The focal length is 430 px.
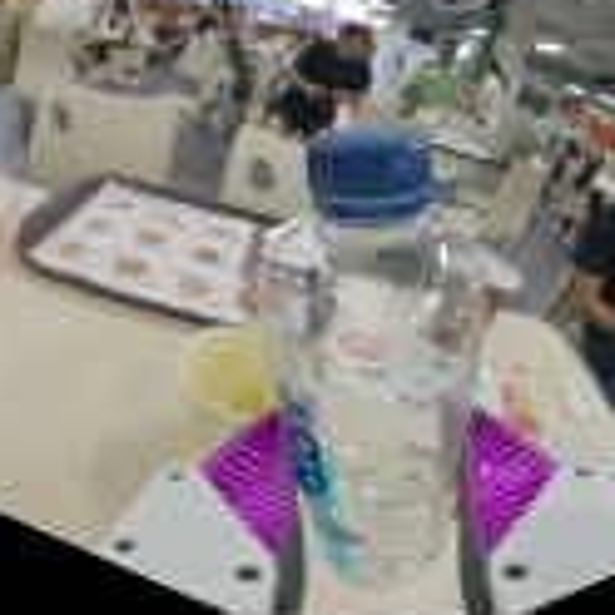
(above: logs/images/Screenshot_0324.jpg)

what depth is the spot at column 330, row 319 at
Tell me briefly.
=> 0.086 m.
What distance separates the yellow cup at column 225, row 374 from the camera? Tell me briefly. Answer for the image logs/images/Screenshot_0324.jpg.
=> About 0.336 m from the camera.
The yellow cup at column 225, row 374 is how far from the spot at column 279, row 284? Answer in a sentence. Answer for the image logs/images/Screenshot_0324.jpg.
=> That's roughly 0.257 m.
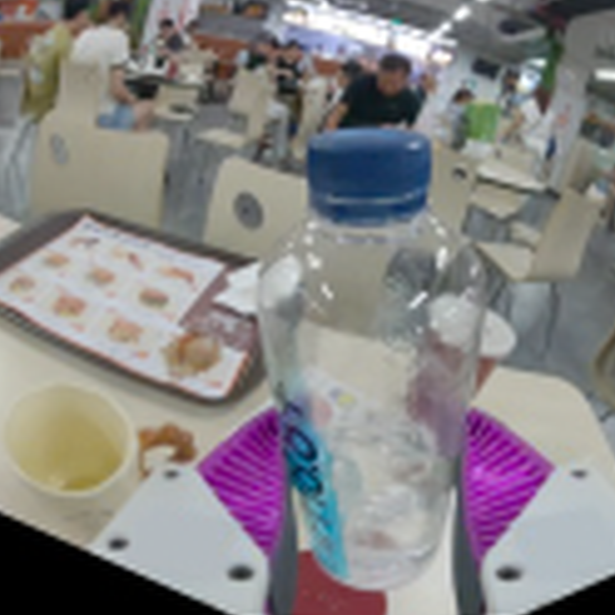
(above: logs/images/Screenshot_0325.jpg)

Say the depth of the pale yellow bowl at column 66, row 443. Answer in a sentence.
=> Its depth is about 0.267 m.
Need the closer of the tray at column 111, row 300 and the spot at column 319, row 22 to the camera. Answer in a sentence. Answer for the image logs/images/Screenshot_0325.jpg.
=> The tray at column 111, row 300 is closer to the camera.
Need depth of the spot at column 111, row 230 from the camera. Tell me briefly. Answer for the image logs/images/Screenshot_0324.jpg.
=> 0.551 m or so.
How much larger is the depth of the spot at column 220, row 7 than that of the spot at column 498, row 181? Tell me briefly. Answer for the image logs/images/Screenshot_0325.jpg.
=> About 4.223 m further away.
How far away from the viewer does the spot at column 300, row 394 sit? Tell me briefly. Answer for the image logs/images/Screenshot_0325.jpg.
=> Around 0.097 m.
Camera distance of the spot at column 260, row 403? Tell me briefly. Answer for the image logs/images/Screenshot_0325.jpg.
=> Estimated at 0.429 m.
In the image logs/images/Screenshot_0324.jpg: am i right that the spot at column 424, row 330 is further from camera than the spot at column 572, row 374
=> Nope.
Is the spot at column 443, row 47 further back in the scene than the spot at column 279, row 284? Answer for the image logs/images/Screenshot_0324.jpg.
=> Yep.
